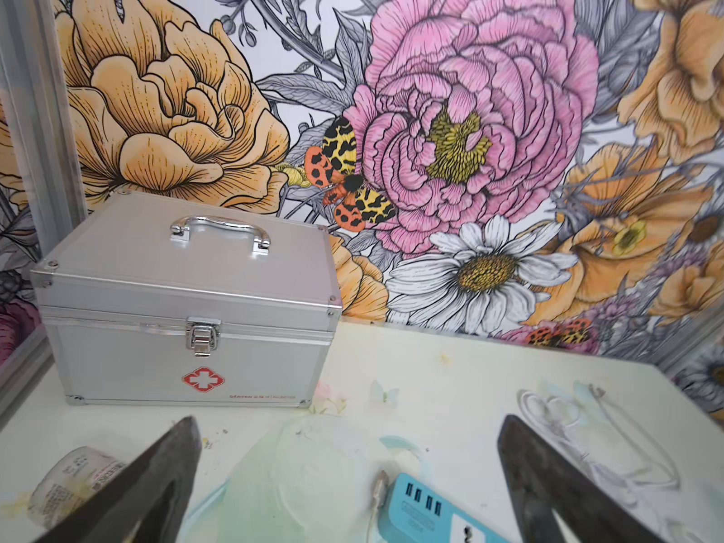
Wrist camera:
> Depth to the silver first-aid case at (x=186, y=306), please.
Approx. 25.3 centimeters
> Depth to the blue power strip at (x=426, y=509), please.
Approx. 31.7 centimeters
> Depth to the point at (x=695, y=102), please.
Approx. 43.1 centimeters
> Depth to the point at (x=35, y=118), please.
Approx. 29.3 centimeters
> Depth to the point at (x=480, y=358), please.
Approx. 56.7 centimeters
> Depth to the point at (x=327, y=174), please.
Approx. 40.8 centimeters
